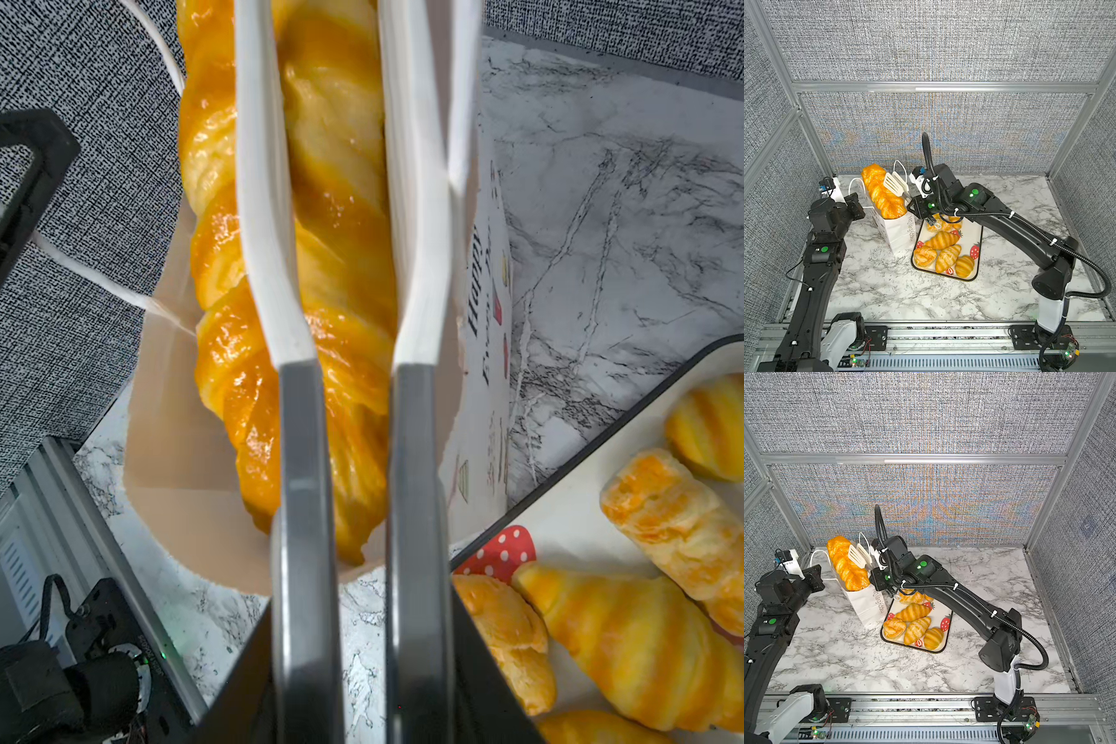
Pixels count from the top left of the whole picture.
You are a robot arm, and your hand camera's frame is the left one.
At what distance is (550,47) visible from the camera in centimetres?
46.7

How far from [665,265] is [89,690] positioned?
599 mm

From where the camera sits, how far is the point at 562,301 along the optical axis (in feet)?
1.236

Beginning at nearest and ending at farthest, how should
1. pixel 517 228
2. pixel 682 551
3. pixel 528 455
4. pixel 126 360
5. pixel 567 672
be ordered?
1. pixel 682 551
2. pixel 567 672
3. pixel 528 455
4. pixel 517 228
5. pixel 126 360

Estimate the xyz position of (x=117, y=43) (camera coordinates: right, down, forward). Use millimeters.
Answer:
(-254, -305, 407)

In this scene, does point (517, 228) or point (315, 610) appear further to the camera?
point (517, 228)

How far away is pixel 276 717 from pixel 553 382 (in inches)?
13.61

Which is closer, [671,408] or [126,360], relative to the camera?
[671,408]

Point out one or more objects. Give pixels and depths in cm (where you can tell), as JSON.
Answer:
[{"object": "paper bag", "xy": [484, 309]}, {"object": "marble table", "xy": [694, 225], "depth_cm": 35.4}, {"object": "long loaf", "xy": [340, 270]}]

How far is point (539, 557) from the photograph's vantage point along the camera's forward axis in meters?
0.325

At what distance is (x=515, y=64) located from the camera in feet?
1.522

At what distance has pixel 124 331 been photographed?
0.566m

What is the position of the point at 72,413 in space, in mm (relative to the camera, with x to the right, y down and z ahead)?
(-410, 53, 575)

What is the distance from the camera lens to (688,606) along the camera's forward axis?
262mm

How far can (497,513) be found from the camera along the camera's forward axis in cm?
31.3

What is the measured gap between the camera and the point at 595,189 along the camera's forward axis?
39.4 centimetres

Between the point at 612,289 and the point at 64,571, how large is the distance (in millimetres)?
644

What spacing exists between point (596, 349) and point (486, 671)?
1.137 feet
